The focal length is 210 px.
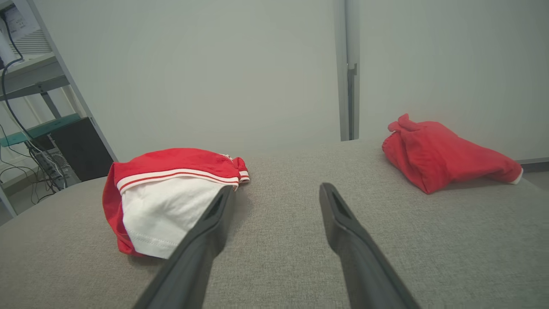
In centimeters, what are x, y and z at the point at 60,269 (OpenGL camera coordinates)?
(-29.2, -13.4, -27.8)

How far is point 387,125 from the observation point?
0.74 m

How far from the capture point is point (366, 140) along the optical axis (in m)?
0.47

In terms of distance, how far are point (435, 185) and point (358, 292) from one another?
0.27 metres

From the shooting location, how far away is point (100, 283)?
0.25 metres

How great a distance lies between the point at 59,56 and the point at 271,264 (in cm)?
104.2

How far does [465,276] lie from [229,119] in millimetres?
748

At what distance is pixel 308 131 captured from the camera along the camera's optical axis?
0.78m

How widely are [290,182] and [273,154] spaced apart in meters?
0.14

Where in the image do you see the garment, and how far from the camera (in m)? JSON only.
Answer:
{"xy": [167, 198], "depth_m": 0.229}

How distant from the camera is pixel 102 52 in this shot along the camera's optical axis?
2.316ft

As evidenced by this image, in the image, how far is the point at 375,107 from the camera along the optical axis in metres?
0.72

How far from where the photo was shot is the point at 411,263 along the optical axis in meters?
0.20

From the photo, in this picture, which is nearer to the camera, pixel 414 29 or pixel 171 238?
pixel 171 238

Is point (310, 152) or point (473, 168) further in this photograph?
point (310, 152)

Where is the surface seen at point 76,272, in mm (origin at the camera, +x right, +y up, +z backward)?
(-258, -132, -268)

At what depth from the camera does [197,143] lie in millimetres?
839
